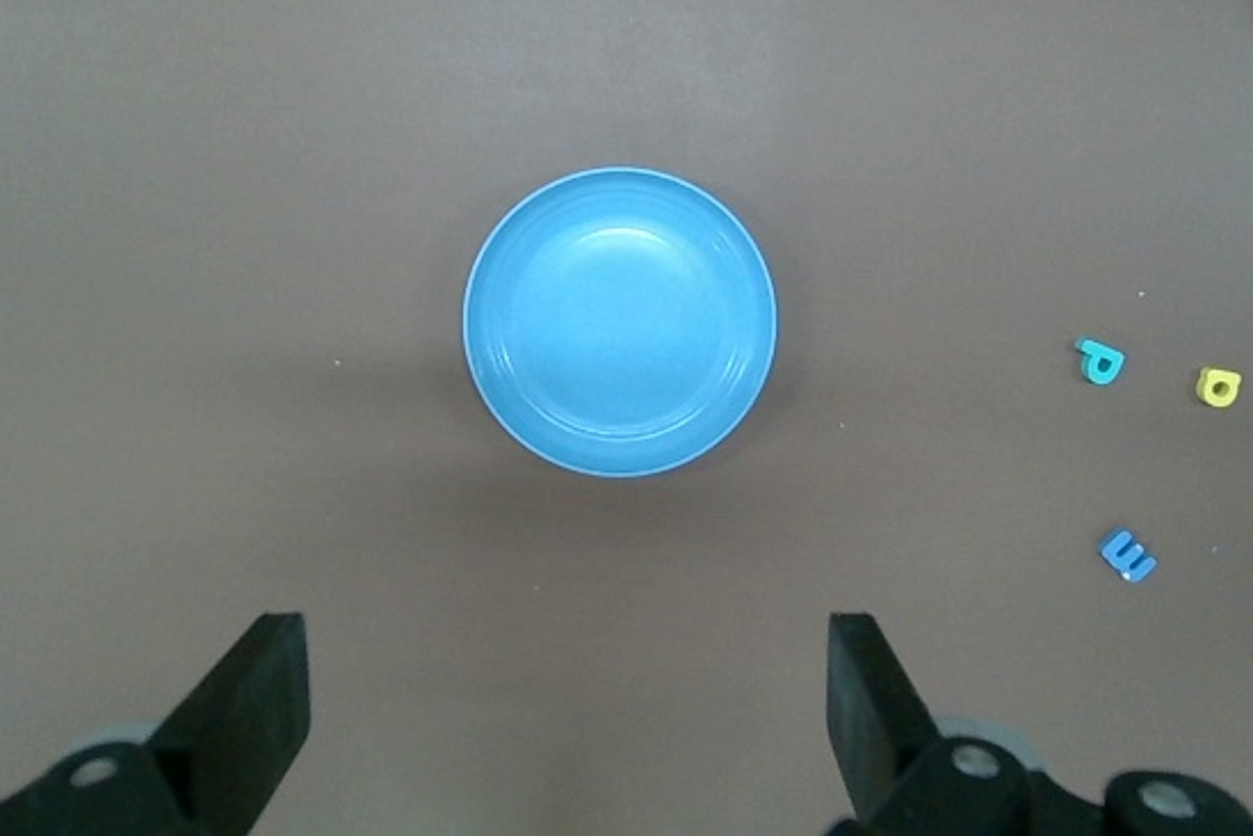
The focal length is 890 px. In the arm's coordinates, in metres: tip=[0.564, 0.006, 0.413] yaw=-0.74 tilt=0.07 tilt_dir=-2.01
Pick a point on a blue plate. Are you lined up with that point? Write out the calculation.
Blue plate: at (621, 298)
Where the gripper would land: (597, 297)
Offset right in the image ~ 0.016 m
Offset up in the image ~ -0.001 m
Image right, in the arm's axes = (cos(yaw), sin(yaw)) = (cos(-0.74), sin(-0.74)) = (0.738, -0.674)
Image up, in the arm's axes = (-sin(yaw), cos(yaw)) = (0.674, 0.738)
Move = offset right * image right + offset up * image up = 0.016 * (0.738, -0.674) + (-0.001) * (0.674, 0.738) = (0.011, -0.012) m
New position = tip + move = (0.564, 0.006) + (0.011, -0.012) = (0.575, -0.006) m
Distance to move = sqrt(0.011**2 + (-0.012)**2) = 0.016 m
Lined up (within 0.02 m)? 0.016 < 0.02, so yes
